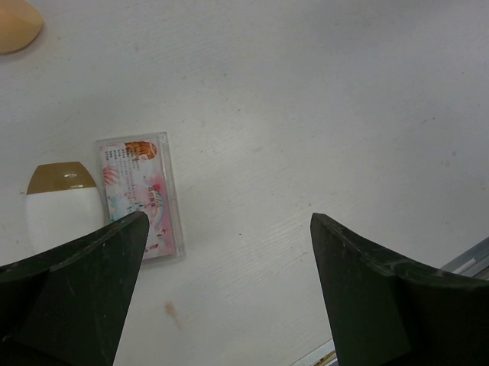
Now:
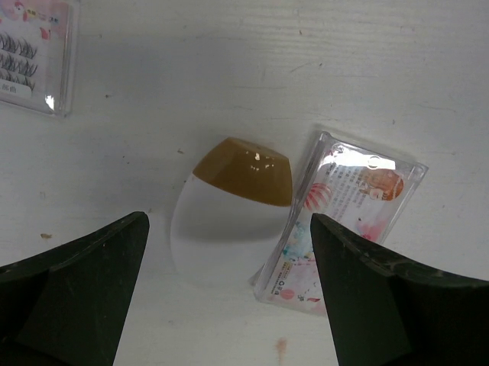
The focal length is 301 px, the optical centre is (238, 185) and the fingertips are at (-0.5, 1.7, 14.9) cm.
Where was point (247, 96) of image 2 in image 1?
[46, 144]
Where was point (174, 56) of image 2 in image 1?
out of view
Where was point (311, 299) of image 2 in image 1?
[152, 246]
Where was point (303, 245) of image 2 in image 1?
[121, 209]
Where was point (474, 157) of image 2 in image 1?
[195, 118]
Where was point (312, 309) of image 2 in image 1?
[157, 255]
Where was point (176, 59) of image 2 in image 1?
out of view
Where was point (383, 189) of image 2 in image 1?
[145, 153]
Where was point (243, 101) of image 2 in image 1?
[45, 147]
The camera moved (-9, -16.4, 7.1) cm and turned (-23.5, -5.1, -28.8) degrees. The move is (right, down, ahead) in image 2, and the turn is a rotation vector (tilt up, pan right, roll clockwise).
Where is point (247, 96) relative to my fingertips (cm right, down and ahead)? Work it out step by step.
In image 1: (46, 144)
Lens distortion: small
With the camera's turn undone = (46, 144) rotated by (23.5, 5.1, 28.8) degrees = (127, -91)
Disparity in y = -91 - 96 = -187 px
Pixels from centre = -91 - 185 = -276 px
Depth = (focal length * move down - pixels from centre * move ahead) / disparity = (301 * (-16.4) - (-276) * 7.1) / (-187) = (-4936.4 - (-1959.6)) / (-187) = -2976.8 / (-187) = 15.9 cm
Right of the camera = (x - centre x) * depth / focal length = (247 - 238) * 15.9 / 301 = 0.5 cm
Down from the camera = (y - centre y) * depth / focal length = (96 - 185) * 15.9 / 301 = -4.7 cm
Offset = (right, down, depth) - fingertips = (0.5, -4.7, 15.9) - (-0.5, 1.7, 14.9) = (1.0, -6.4, 1.0) cm
Between the fingers? no
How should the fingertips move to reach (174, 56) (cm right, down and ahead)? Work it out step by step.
In image 1: out of view, so can't triangulate
Depth by eye ~ 15.0 cm
Right of the camera = (x - centre x) * depth / focal length = (174 - 238) * 15.0 / 301 = -3.2 cm
Down from the camera = (y - centre y) * depth / focal length = (56 - 185) * 15.0 / 301 = -6.4 cm
Offset = (right, down, depth) - fingertips = (-3.2, -6.4, 15.0) - (-0.5, 1.7, 14.9) = (-2.7, -8.1, 0.1) cm
Between the fingers? no
